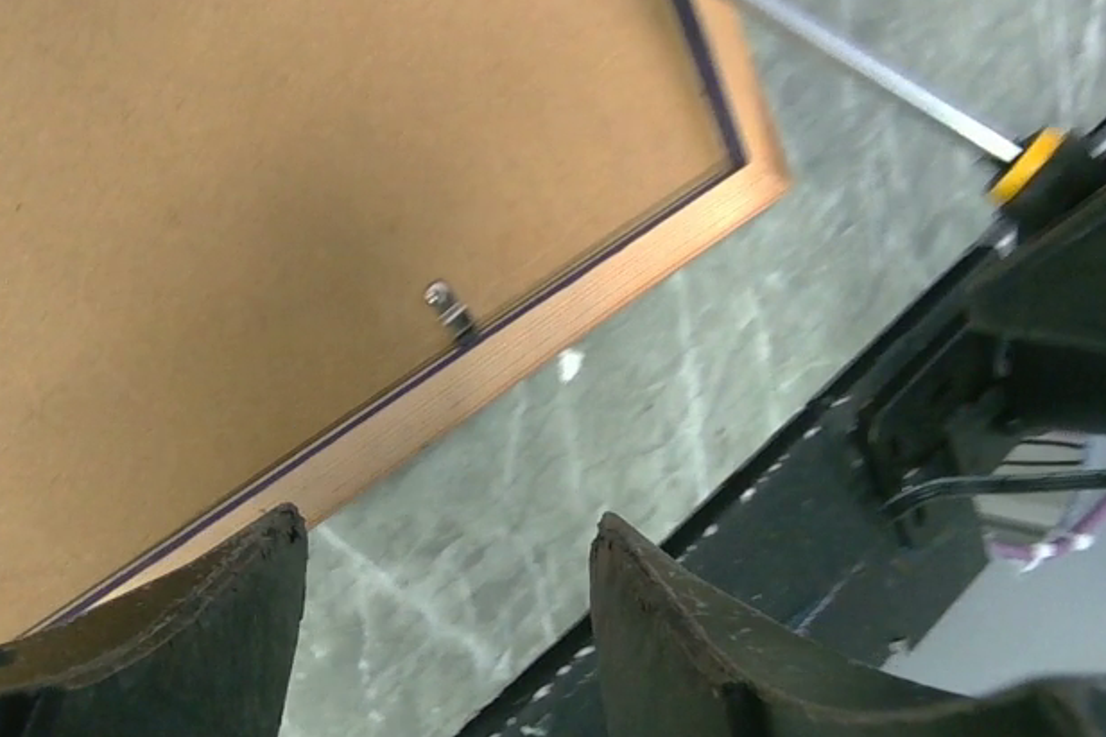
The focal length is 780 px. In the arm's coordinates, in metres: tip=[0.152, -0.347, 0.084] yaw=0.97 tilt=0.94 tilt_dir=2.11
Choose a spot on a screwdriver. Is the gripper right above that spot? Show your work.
Screwdriver: at (1049, 176)
Going straight down, the gripper lands at: (343, 486)
Error right in the picture ≈ 0.117 m
Error up in the picture ≈ 0.072 m
Picture right, in the arm's axes = (cos(yaw), sin(yaw)) = (cos(0.97), sin(0.97)) = (0.565, 0.825)
Picture up, in the arm's axes = (-sin(yaw), cos(yaw)) = (-0.825, 0.565)
Move = error right × picture right + error up × picture up = 0.117 × (0.565, 0.825) + 0.072 × (-0.825, 0.565) = (0.007, 0.137) m
Goal = tip + move = (0.152, -0.347) + (0.007, 0.137) = (0.159, -0.210) m
Distance to move = √(0.007² + 0.137²) = 0.137 m
Lined up (within 0.02 m)? 0.137 ≥ 0.02, so no
